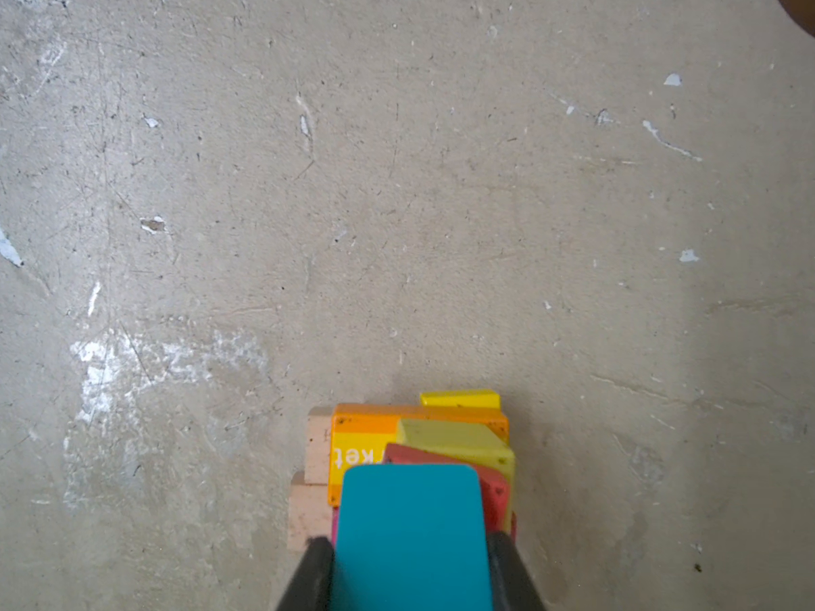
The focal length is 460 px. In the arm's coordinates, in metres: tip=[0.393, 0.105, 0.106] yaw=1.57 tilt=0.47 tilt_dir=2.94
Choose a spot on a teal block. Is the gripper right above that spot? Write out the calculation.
Teal block: pixel (409, 597)
Where the gripper would land: (395, 566)
Gap right in the picture ≈ 0.001 m
Gap up in the picture ≈ 0.004 m
Picture right, in the arm's axes = (cos(yaw), sin(yaw)) = (cos(1.57), sin(1.57)) = (0.001, 1.000)
Picture up, in the arm's axes = (-sin(yaw), cos(yaw)) = (-1.000, 0.001)
Move = gap right · picture right + gap up · picture up = 0.001 · (0.001, 1.000) + 0.004 · (-1.000, 0.001) = (-0.004, 0.001) m
Target = tip + move = (0.393, 0.105) + (-0.004, 0.001) = (0.389, 0.106) m
Length of the move = √((-0.004)² + 0.001²) = 0.004 m
Lined up (within 0.02 m)? 0.004 < 0.02, so yes
